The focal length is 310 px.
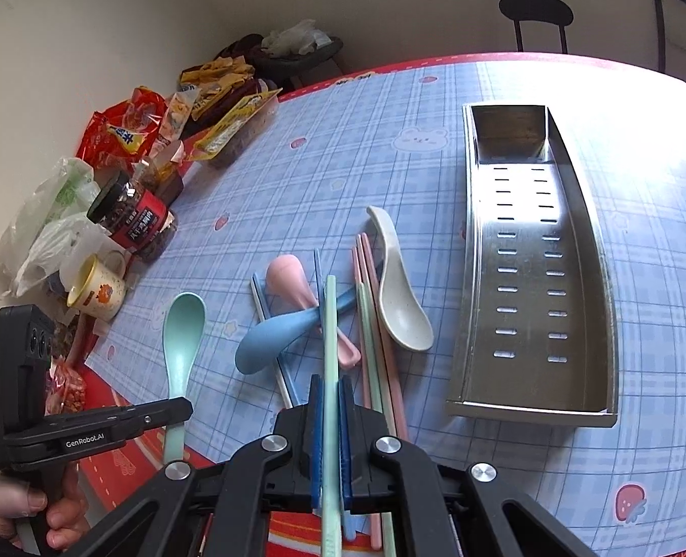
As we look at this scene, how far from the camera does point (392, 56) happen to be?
998mm

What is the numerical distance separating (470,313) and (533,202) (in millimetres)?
137

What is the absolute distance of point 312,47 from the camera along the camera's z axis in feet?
2.78

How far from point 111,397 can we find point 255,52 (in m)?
1.12

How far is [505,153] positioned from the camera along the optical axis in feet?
0.85

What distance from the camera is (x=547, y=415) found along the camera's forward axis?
11.7cm

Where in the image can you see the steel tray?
(607, 291)

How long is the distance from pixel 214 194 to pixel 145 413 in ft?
1.23

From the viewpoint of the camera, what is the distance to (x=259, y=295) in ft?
0.95

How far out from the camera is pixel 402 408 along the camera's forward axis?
0.591 ft

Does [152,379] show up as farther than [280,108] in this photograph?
No

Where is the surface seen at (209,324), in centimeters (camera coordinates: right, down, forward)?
(-14.1, 4.7, 30.5)

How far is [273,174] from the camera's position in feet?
1.33

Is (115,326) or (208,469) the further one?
(115,326)

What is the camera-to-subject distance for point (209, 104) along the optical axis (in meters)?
0.75

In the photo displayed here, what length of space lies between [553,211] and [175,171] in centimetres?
59.0

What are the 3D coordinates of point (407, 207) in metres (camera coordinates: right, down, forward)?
(0.059, -0.066, 0.276)

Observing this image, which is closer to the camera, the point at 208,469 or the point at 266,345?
the point at 208,469
